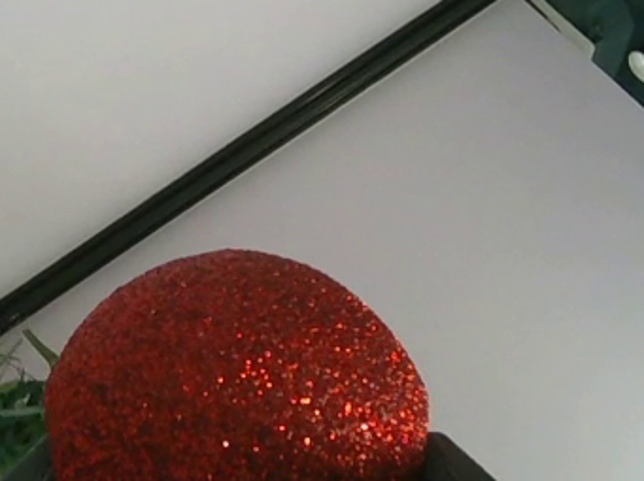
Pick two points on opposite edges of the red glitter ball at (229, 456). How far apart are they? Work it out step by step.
Actual size ≈ 4.3 cm
Opposite edges: (51, 456), (423, 456)
Size in pixels = 423 - 51 = 372 px
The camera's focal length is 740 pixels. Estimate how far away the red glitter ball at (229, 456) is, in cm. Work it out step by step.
Distance = focal length × actual size / size in pixels = 740 × 4.3 / 372 = 8.6 cm
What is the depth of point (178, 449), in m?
0.080
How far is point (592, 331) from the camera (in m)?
0.740
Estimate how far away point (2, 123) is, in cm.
68.9
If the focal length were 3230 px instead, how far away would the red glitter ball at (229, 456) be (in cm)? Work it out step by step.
Distance = focal length × actual size / size in pixels = 3230 × 4.3 / 372 = 37.3 cm
